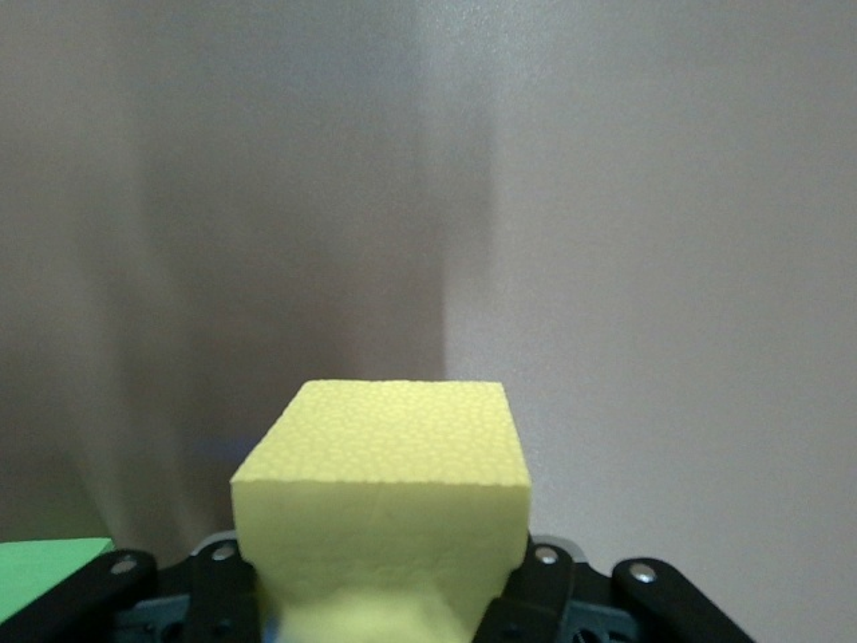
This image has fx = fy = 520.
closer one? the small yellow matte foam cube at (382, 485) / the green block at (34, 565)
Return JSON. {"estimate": "small yellow matte foam cube"}
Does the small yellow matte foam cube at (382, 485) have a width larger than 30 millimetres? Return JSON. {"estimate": true}
